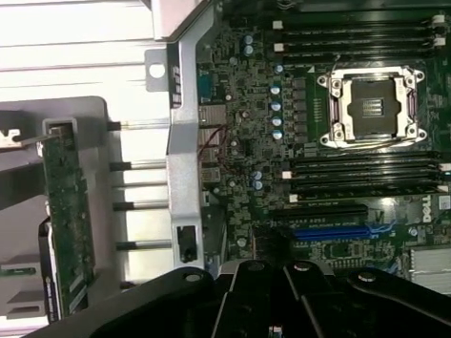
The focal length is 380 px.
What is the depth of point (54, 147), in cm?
29.4
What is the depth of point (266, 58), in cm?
34.7
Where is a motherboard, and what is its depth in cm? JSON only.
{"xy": [358, 132], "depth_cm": 35.0}
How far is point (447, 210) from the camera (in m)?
0.36
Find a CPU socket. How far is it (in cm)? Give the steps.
Location: (373, 99)
Edges: (329, 109), (416, 105)
Size in pixels = √((416 - 329)² + (109 - 105)²) = 87 px
Actual size ≈ 8.2 cm
Distance from the camera = focal length · actual size / size in pixels = 380 · 8.2 / 87 = 35.8 cm
